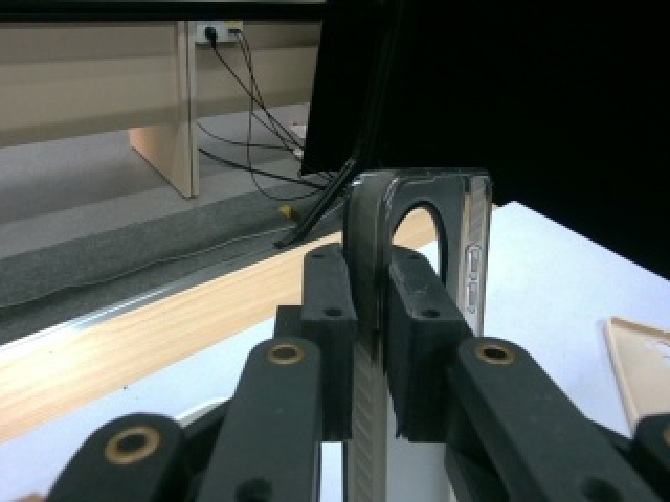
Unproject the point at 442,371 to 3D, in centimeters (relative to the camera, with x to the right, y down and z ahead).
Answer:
(1.9, 2.1, 7.9)

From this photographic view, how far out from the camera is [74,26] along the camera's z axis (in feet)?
4.15

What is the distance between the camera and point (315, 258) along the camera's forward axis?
0.350 feet

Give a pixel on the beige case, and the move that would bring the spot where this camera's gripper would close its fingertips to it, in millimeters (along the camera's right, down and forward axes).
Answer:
[662,367], offset (319, 108, 342)

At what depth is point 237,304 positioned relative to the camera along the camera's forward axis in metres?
0.48

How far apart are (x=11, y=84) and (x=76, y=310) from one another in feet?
2.19

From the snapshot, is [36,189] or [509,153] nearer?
[509,153]

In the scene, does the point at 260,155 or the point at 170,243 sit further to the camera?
the point at 260,155

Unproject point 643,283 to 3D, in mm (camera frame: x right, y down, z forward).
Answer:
(383, 40, 568)

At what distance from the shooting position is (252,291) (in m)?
0.50

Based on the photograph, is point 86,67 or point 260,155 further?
point 260,155

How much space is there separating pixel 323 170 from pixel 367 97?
336 millimetres

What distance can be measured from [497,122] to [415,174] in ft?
4.17

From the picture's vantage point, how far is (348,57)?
144.0cm

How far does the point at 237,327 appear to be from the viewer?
0.45 m

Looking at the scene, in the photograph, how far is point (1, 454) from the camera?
0.30 metres

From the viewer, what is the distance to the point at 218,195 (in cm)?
186.1

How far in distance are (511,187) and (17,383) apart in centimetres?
122.2
